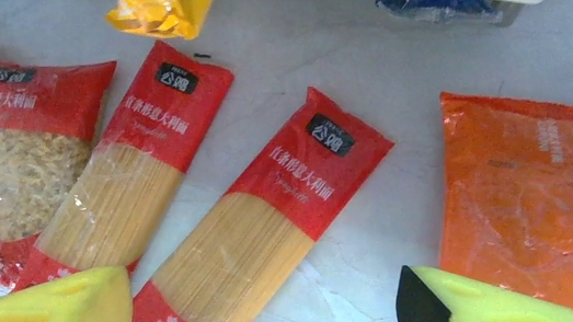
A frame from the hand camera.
Suppose another picture is butted against this photo's left edge. Is the yellow pack near (170, 9) nearer that shared border than the opposite edge?
yes

A crop window starts centred on the image; to bring it closer to the yellow pack near (170, 9), should it slide right or left?
left

